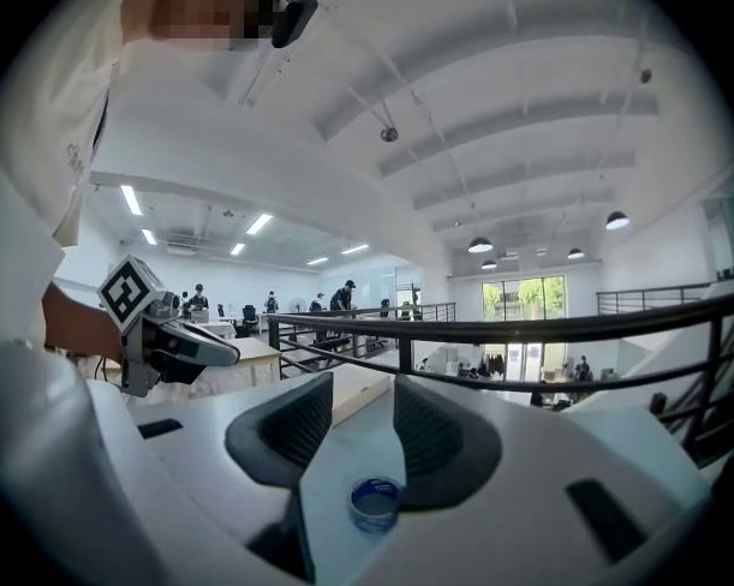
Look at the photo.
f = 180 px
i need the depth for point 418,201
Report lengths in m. 4.358 m
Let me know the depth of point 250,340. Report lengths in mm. 1605 mm
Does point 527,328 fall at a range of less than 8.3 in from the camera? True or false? False
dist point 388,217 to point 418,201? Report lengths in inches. 57.5 in
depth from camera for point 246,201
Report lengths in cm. 154.2 cm
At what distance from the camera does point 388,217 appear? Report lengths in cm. 359.0 cm
